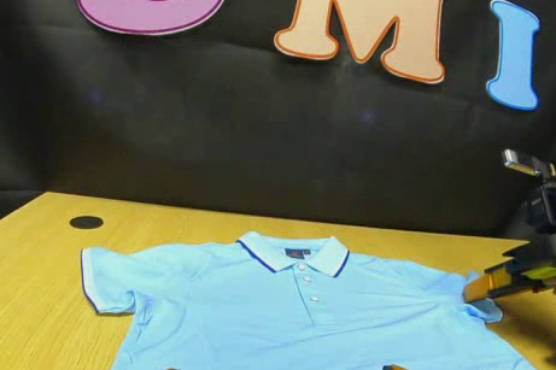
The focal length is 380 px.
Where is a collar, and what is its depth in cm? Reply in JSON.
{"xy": [328, 252], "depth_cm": 52.4}
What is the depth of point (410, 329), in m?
0.361
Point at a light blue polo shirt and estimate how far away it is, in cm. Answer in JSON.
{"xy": [243, 306], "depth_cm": 36.9}
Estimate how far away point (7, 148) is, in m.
0.532
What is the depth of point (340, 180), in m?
0.677
